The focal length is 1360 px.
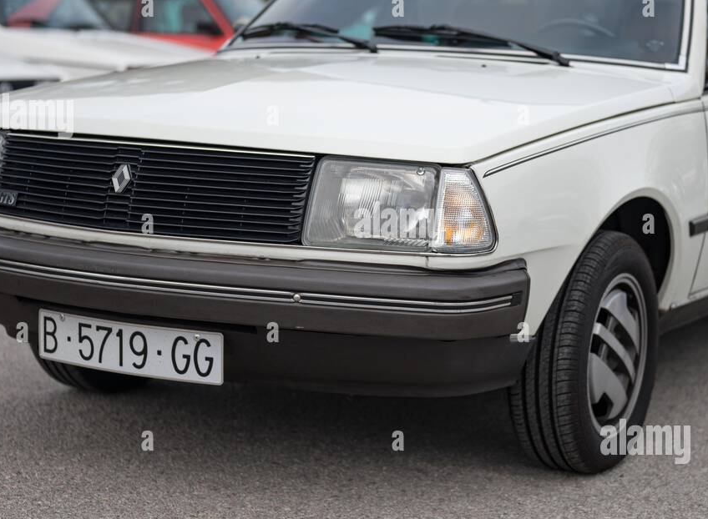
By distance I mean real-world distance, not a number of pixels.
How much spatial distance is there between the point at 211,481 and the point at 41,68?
6597 mm

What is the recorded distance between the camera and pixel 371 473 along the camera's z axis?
3934mm

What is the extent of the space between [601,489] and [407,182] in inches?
44.6

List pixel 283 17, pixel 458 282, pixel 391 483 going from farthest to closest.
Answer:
1. pixel 283 17
2. pixel 391 483
3. pixel 458 282

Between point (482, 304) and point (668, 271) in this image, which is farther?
point (668, 271)

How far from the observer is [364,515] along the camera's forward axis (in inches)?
142

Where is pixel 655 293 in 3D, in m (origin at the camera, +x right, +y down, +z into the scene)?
(0.91, 0.10, 4.09)

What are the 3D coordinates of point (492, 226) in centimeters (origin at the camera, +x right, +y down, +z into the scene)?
(34, -8, 332)

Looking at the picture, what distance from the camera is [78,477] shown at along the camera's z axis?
387 cm

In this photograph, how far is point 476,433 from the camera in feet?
14.3

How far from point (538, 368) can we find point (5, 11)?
30.4 feet

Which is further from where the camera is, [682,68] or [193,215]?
[682,68]

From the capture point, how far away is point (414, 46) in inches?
181

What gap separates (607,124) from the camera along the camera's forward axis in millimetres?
3808

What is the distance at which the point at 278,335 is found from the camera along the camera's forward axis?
3.42 m

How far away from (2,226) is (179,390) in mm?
1191

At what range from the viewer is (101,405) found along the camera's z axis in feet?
15.1

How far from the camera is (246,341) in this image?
136 inches

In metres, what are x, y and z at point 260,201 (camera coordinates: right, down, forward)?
(-0.23, -0.14, 3.42)

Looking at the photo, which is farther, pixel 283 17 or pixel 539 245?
pixel 283 17

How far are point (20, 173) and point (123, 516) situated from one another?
99cm

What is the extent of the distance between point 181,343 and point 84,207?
0.45m

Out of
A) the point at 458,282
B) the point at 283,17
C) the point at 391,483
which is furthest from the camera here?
the point at 283,17
